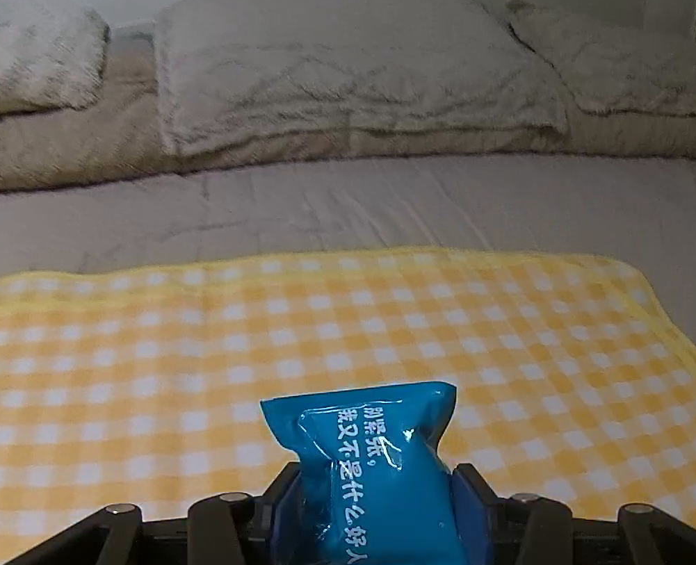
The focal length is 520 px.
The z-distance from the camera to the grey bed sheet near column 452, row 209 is 65.9 cm.
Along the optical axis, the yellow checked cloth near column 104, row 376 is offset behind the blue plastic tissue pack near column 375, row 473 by 25.3 cm.
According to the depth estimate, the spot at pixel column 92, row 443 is 32.7 cm from the camera.
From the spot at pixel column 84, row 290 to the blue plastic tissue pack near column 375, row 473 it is 43.9 cm.
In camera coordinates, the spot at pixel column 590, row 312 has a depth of 48.6 cm.
